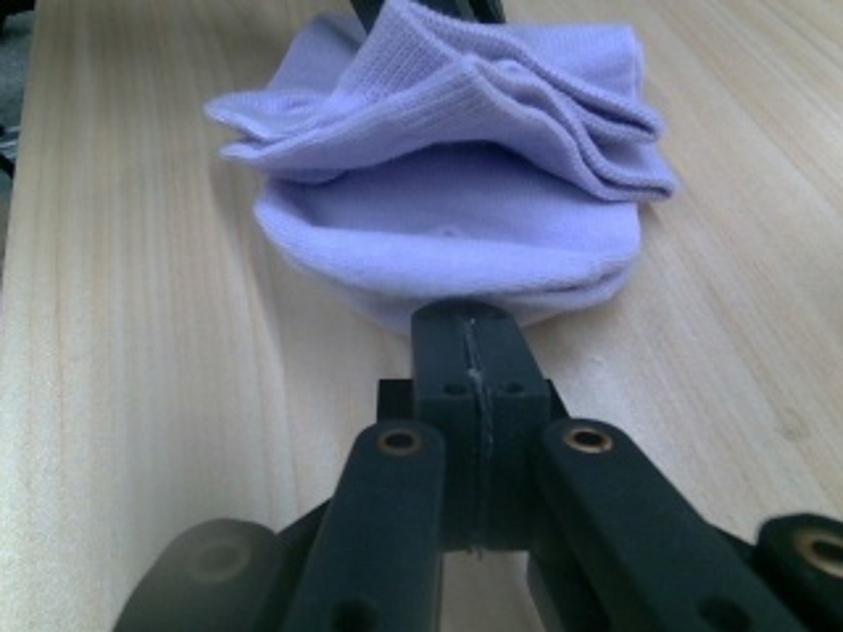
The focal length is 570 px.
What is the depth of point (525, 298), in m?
0.09
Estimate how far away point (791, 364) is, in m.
0.11
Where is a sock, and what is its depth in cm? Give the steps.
Pixel: (457, 198)
Edge pixels: (257, 213), (655, 112)
Size in pixels = √((655 - 257)² + (213 - 112)²) = 411 px
Physical size ≈ 8.0 cm
Depth = focal length × physical size / size in pixels = 570 × 8.0 / 411 = 11.1 cm
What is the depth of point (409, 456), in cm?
6.2
